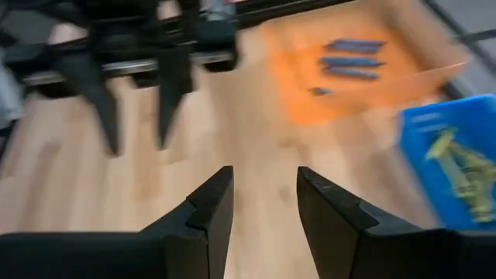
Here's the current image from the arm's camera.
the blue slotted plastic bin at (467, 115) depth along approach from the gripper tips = 22.2 cm
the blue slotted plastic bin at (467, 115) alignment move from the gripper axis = Right 27.8 cm / down 3.1 cm
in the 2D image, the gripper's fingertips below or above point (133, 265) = Above
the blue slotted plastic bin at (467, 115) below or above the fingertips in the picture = Above
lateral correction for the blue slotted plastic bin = Right
